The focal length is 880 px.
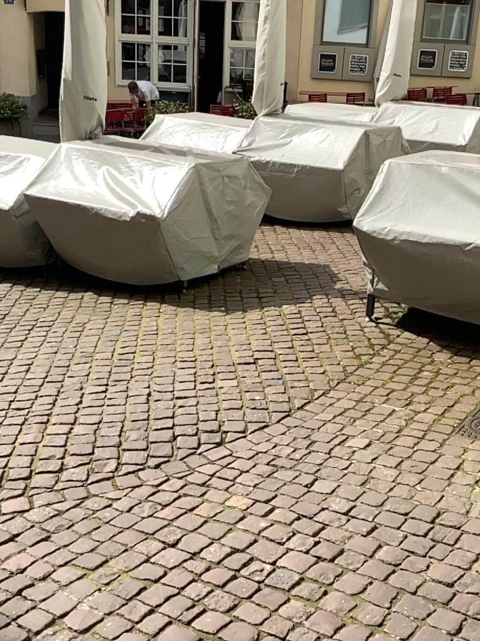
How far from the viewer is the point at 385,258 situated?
4865 millimetres

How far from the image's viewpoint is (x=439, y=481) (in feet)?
11.3

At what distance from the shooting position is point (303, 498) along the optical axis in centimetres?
335

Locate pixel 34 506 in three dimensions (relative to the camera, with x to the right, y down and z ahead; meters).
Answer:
(-0.79, 0.71, 3.36)

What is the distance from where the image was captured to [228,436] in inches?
156

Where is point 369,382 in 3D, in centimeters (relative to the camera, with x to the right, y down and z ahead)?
(66, 32, 450)

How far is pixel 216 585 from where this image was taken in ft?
9.12

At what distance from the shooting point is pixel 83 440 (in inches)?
156

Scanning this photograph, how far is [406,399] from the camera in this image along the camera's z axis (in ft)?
14.0

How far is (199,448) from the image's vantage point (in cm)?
384

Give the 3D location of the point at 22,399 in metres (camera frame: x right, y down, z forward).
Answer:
(-1.10, 0.40, 4.44)

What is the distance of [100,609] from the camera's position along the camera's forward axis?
8.75ft
